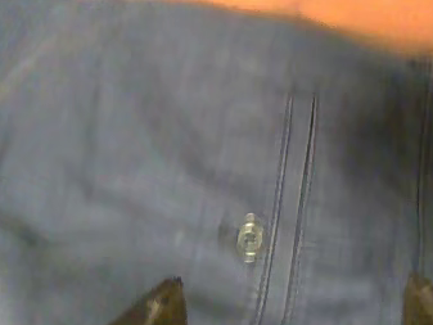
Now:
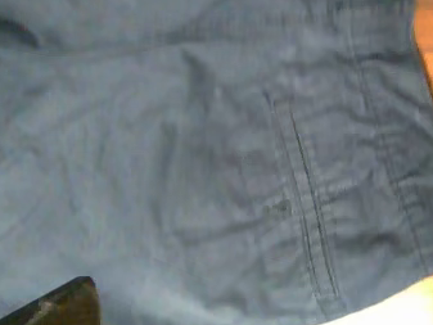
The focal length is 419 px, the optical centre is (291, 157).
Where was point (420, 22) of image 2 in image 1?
out of view
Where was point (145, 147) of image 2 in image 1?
out of view
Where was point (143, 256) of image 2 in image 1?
out of view
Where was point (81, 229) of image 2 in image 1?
out of view
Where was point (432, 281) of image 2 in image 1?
out of view
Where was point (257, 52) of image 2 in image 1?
out of view
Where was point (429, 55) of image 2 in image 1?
out of view
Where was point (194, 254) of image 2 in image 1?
out of view
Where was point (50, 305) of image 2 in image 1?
on the gripper
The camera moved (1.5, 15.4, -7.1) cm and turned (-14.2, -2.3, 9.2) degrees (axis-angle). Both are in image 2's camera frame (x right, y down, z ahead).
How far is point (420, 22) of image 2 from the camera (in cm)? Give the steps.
Same point in image 1: out of view, so can't triangulate
Depth by eye: about 27.5 cm
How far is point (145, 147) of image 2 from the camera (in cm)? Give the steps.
Same point in image 1: out of view, so can't triangulate
Depth by eye: about 31.8 cm
